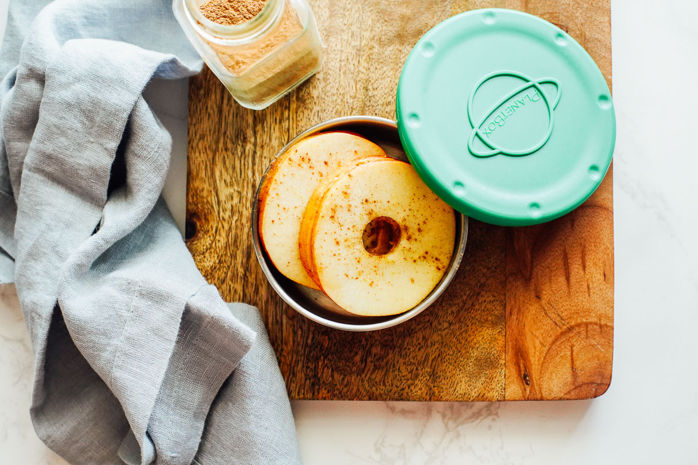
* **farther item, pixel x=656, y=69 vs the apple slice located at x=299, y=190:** pixel x=656, y=69
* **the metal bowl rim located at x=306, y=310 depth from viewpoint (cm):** 31.3
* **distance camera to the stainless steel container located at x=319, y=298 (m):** 0.333
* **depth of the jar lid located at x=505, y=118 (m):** 0.304
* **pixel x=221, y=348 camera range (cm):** 31.8
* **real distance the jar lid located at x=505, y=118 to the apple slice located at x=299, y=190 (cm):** 9.1
